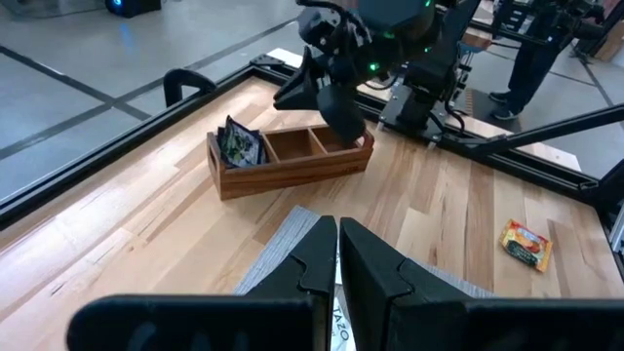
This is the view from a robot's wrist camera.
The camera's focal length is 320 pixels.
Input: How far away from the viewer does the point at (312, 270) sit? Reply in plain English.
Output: 0.07 m.
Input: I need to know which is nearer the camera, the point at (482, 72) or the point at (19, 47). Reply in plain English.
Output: The point at (19, 47) is closer to the camera.
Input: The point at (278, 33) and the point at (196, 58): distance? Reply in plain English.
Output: I get 1.13 m.
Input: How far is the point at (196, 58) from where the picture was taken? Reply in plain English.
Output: 2.74 m, roughly.
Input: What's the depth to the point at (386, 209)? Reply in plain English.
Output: 0.48 m from the camera.
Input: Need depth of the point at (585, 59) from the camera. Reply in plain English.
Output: That's 4.01 m.
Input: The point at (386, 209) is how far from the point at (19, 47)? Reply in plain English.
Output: That's roughly 3.16 m.
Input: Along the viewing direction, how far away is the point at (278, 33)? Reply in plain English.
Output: Roughly 3.50 m from the viewpoint.
